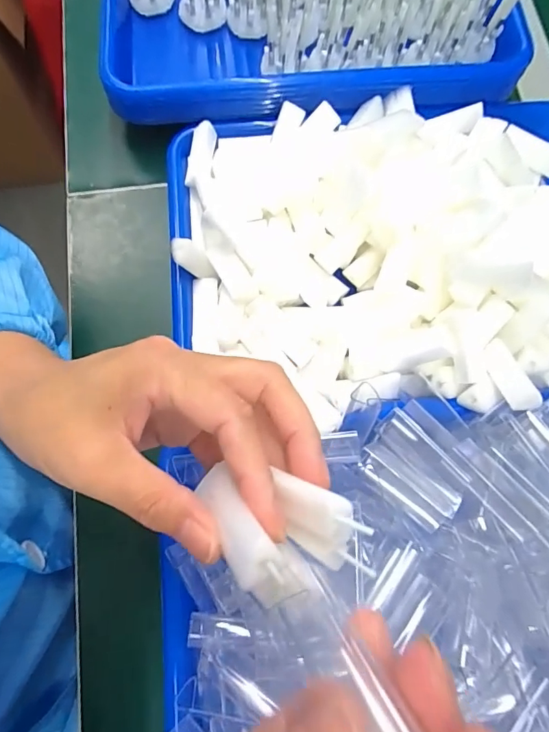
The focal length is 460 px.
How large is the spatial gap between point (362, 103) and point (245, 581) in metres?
0.36

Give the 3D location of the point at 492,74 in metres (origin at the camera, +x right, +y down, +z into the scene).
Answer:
(0.163, -0.219, 0.362)

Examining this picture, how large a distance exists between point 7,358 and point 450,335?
246mm

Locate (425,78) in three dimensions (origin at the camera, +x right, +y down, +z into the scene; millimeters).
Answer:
(113, -217, 362)

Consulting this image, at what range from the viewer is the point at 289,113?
0.33 meters

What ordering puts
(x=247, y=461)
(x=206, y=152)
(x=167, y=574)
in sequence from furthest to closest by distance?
(x=206, y=152) > (x=167, y=574) > (x=247, y=461)

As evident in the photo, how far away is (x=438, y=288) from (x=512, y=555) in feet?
0.54

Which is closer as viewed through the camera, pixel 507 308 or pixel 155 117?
pixel 507 308

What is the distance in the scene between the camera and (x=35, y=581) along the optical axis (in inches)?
11.51

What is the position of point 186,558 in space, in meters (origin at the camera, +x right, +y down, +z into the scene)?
(-0.052, 0.112, 0.257)

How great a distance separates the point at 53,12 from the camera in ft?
2.92

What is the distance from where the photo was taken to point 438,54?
1.218ft

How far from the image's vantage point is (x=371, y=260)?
33.2 centimetres

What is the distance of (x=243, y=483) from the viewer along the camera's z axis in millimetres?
166

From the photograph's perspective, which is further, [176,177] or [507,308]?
[176,177]

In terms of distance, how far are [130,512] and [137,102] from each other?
0.32 metres

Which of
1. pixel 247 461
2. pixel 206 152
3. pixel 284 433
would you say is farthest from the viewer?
pixel 206 152

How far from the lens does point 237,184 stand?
0.34 m

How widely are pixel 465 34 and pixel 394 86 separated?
77mm

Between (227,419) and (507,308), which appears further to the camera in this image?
(507,308)

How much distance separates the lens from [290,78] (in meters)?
0.35

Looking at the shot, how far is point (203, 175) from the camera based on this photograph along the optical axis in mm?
346
